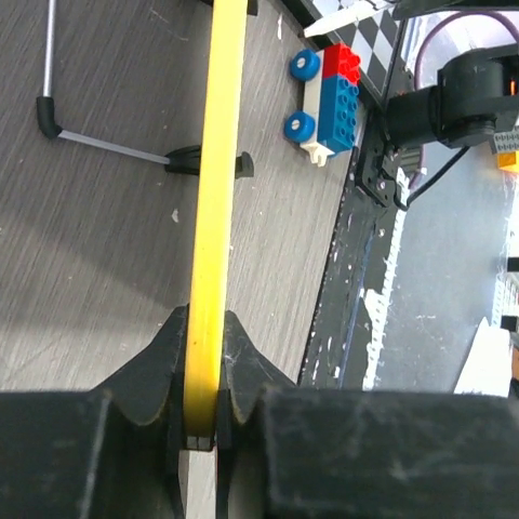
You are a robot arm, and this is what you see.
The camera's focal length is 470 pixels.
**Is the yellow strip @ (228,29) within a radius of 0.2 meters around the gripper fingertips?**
yes

